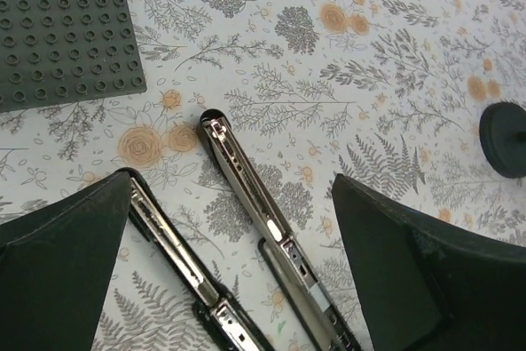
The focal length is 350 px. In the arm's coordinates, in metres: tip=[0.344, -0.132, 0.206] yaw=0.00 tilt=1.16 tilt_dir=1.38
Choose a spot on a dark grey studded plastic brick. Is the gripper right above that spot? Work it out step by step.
Dark grey studded plastic brick: at (56, 39)
Spot straight below the gripper: (158, 203)
Gap right in the picture ≈ -0.094 m
Gap up in the picture ≈ 0.137 m
Picture right, in the arm's axes = (cos(yaw), sin(yaw)) = (cos(0.00), sin(0.00)) = (1.000, 0.000)
Picture up, in the arm's axes = (-sin(yaw), cos(yaw)) = (0.000, 1.000)
Move = gap right × picture right + gap up × picture up = -0.094 × (1.000, 0.000) + 0.137 × (0.000, 1.000) = (-0.094, 0.137) m
New position = tip + move = (0.344, -0.132) + (-0.094, 0.137) = (0.250, 0.005) m
Length of the move = √((-0.094)² + 0.137²) = 0.166 m
Lined up (within 0.02 m)? 0.166 ≥ 0.02, so no
